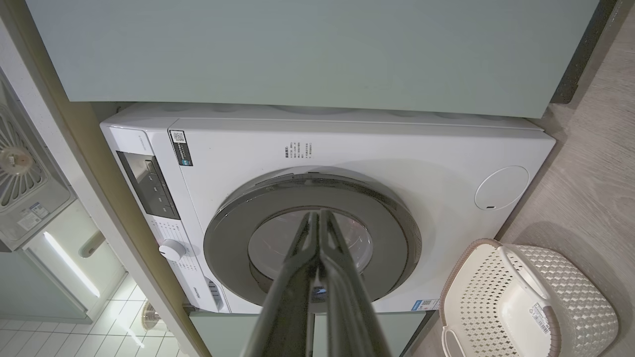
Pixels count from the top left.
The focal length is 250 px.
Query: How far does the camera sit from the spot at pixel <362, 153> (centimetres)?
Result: 42.3 cm.
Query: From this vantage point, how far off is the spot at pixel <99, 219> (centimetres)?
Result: 48.3 cm.
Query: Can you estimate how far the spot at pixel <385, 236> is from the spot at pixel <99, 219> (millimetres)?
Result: 594 mm.
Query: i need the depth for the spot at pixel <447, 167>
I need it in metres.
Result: 0.451 m.
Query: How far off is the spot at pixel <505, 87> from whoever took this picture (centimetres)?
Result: 37.7 cm.
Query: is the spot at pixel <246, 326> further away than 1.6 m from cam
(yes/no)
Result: No.
